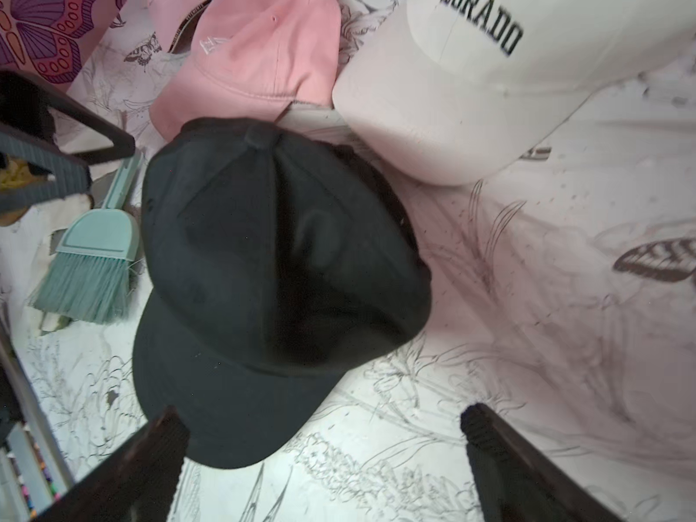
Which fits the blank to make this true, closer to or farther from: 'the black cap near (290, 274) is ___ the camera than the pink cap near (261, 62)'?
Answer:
closer to
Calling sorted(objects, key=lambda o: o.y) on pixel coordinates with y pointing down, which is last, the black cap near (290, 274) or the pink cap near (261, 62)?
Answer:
the black cap
